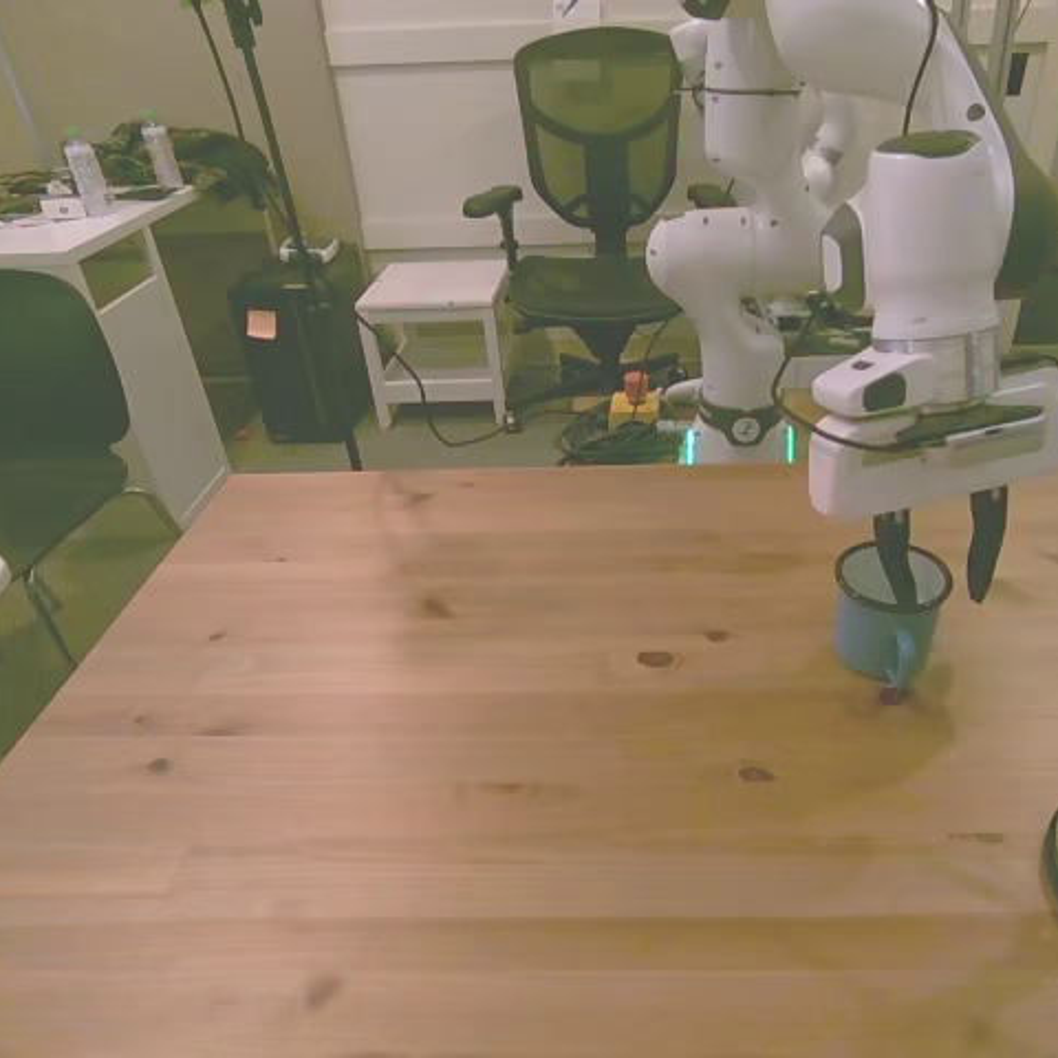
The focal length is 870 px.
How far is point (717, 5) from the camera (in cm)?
84.7
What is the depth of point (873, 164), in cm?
60.0
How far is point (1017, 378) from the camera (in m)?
0.650
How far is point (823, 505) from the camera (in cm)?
63.7
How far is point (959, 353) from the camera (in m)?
0.592
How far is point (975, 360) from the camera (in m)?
0.595
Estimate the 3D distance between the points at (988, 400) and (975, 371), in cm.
4.7
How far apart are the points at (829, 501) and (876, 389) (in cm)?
8.6
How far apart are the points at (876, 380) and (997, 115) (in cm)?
27.0
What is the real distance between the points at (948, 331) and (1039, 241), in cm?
13.5
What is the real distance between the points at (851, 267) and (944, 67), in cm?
20.8
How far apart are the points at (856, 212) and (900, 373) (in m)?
0.138
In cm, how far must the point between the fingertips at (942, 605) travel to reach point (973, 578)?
3.3
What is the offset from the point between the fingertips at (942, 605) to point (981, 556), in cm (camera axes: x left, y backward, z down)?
-2.4, 1.8, -3.9
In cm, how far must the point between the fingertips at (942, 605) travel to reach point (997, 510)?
8.6
